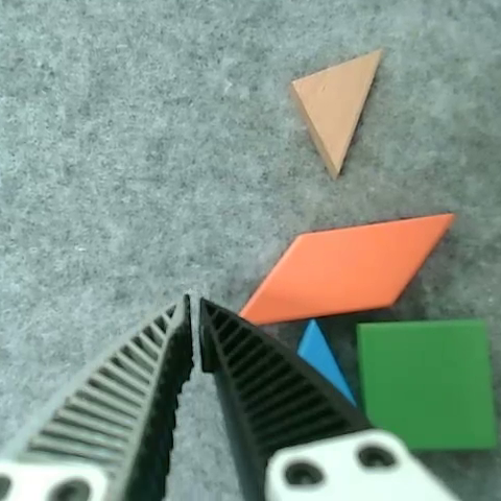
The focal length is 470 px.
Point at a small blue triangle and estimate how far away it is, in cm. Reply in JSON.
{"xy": [321, 358], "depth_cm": 13.4}
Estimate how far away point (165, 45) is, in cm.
16.7
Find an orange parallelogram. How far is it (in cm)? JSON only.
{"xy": [350, 269], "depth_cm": 13.7}
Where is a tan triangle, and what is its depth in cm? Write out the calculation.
Location: (335, 102)
Endpoints: (290, 89), (361, 115)
Apparent span = √((361 - 290)² + (115 - 89)²) = 76 px
True span ≈ 2.5 cm
Depth = focal length × true span / apparent span = 470 × 2.5 / 76 = 15.5 cm
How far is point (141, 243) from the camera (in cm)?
15.5
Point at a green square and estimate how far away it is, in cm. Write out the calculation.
Location: (426, 380)
Endpoints: (361, 389), (492, 383)
Apparent span = √((492 - 361)² + (389 - 383)²) = 131 px
True span ≈ 3.7 cm
Depth = focal length × true span / apparent span = 470 × 3.7 / 131 = 13.3 cm
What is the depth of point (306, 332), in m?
0.138
